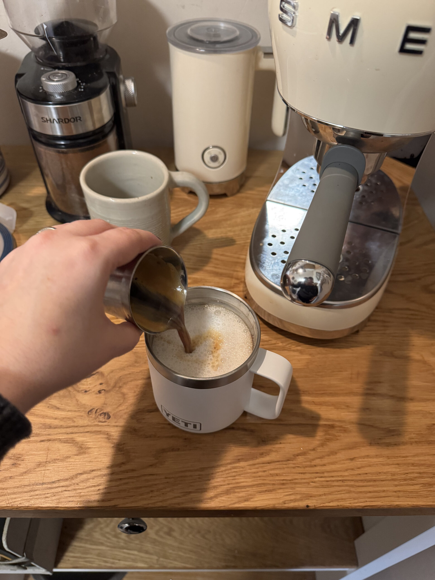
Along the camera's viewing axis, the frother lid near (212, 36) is 605 millimetres out.
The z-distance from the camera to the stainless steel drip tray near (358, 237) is 560 millimetres.
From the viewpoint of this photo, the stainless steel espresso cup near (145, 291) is 469 millimetres away.
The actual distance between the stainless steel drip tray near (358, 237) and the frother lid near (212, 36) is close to 269 millimetres.
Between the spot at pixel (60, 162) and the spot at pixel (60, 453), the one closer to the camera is the spot at pixel (60, 453).
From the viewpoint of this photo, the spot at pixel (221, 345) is 495 millimetres away.
